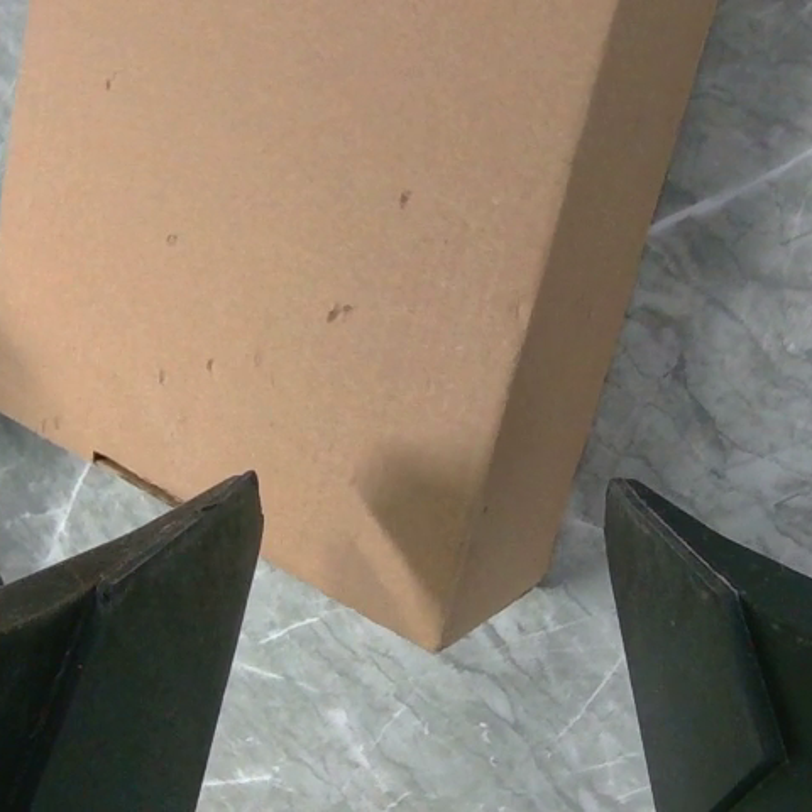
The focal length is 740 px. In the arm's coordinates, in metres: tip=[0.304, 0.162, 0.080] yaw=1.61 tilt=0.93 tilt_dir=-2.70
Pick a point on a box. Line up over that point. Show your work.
Box: at (330, 185)
Going straight down, the gripper lands at: (454, 488)
Gap right in the image ~ -0.030 m
Gap up in the image ~ 0.067 m
Image right, in the arm's axes = (cos(yaw), sin(yaw)) = (cos(1.61), sin(1.61)) = (-0.039, 0.999)
Image up, in the arm's axes = (-sin(yaw), cos(yaw)) = (-0.999, -0.039)
Move = gap right * image right + gap up * image up = -0.030 * (-0.039, 0.999) + 0.067 * (-0.999, -0.039) = (-0.066, -0.033) m
New position = tip + move = (0.304, 0.162) + (-0.066, -0.033) = (0.238, 0.129) m
Length of the move = sqrt((-0.066)**2 + (-0.033)**2) = 0.074 m
Lined up already (within 0.02 m)? 0.074 >= 0.02, so no
